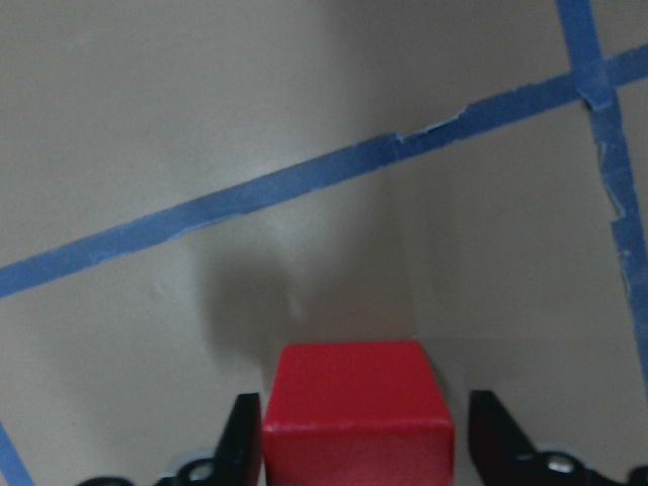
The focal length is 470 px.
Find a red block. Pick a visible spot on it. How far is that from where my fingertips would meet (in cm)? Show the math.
Where the fingertips would meet: pixel (363, 413), depth ~ 16.0 cm
Red block: pixel (358, 415), depth ~ 12.1 cm
Forward = object depth - fingertip depth = 12.1 - 16.0 = -3.9 cm
Right of the fingertips ~ -0.4 cm
Down from the fingertips ~ -1.3 cm
Total distance = sqrt(forward**2 + right**2 + down**2) = sqrt((-3.9)**2 + (-0.4)**2 + (-1.3)**2) = 4.1 cm
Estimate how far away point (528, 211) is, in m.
0.156
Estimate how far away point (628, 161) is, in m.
0.152
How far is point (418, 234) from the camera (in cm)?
15.8
